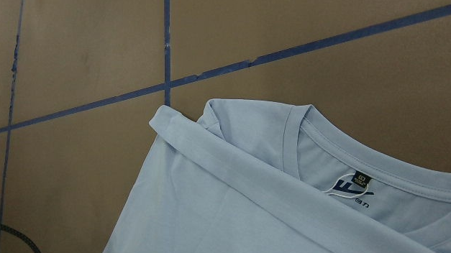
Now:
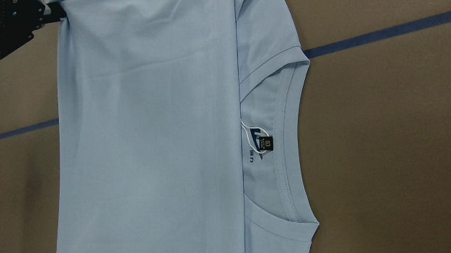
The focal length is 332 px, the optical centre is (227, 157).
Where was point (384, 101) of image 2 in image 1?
[375, 86]
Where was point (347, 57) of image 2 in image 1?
[343, 45]
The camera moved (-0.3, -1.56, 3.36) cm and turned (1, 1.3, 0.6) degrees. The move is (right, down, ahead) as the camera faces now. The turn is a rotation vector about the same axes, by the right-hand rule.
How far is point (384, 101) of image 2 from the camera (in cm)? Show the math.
Match in image 1: (375, 86)
Lens distortion: small
Without the rotation = (375, 86) rotated by (-1, -1.3, -0.6) degrees = (365, 91)
Parallax in x = 365 - 384 = -19 px
Pixels from centre = 365 - 227 = 138 px
Depth = (focal length × move right - pixels from centre × move ahead) / parallax = (332 × (-0.3) - 138 × 3.36) / (-19) = (-99.6 - 463.68) / (-19) = -563.28 / (-19) = 29.6 cm
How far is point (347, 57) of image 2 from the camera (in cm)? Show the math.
Match in image 1: (343, 45)
Lens distortion: small
Without the rotation = (343, 45) rotated by (-1, -1.3, -0.6) degrees = (333, 51)
Parallax in x = 333 - 347 = -14 px
Pixels from centre = 333 - 227 = 106 px
Depth = (focal length × move right - pixels from centre × move ahead) / parallax = (332 × (-0.3) - 106 × 3.36) / (-14) = (-99.6 - 356.16) / (-14) = -455.76 / (-14) = 32.6 cm
